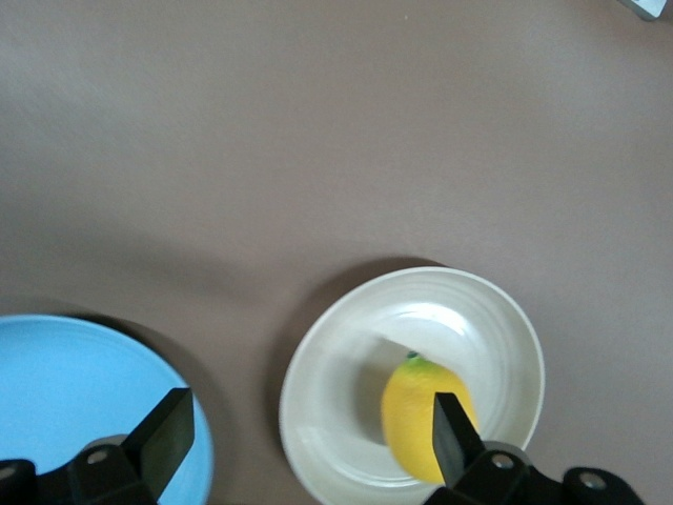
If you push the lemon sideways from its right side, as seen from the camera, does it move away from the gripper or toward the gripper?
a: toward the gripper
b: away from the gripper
a
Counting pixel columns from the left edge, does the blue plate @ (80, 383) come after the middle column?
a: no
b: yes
a
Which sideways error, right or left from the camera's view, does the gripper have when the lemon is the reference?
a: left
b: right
a
